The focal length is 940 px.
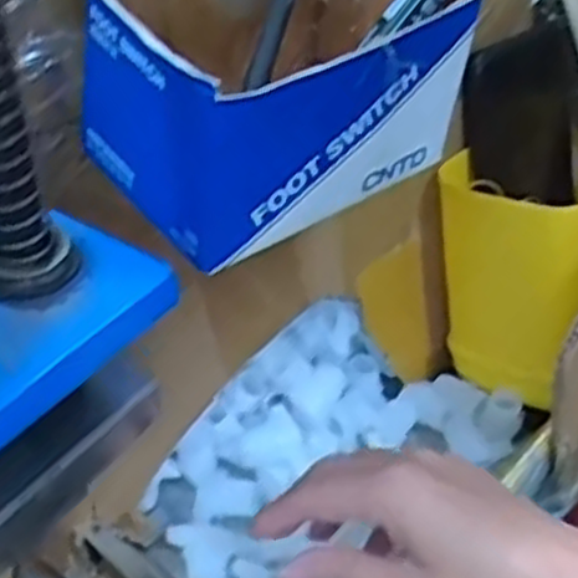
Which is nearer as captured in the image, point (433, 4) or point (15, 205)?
point (15, 205)

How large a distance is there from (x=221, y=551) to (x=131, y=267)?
8.43 inches

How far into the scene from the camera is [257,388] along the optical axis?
0.51 metres

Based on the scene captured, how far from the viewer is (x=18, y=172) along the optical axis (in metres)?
0.27

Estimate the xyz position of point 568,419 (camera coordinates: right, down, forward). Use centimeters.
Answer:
(13.8, 6.5, 47.4)

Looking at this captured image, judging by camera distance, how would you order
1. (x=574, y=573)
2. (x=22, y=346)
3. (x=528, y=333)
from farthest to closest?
(x=528, y=333), (x=574, y=573), (x=22, y=346)

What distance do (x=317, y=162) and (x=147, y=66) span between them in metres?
0.07

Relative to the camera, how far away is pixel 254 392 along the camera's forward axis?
514mm

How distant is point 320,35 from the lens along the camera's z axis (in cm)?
40.4

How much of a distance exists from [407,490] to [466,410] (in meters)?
0.17

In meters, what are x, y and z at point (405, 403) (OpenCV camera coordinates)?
(0.067, 0.065, 0.543)

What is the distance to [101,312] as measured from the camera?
281 millimetres

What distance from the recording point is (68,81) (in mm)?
346

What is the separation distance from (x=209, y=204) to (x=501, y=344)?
272 mm

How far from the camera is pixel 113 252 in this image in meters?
0.30

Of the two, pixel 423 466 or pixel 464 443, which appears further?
pixel 464 443

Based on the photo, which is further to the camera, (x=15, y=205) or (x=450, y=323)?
(x=450, y=323)

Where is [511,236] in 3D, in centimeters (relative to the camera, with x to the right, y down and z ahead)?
(11.2, -2.6, 48.5)

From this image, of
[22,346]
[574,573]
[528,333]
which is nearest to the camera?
[22,346]

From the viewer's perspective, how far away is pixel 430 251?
1.712ft

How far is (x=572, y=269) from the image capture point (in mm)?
477

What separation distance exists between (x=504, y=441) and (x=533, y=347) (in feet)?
0.17

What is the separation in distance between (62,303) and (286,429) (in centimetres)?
22.0
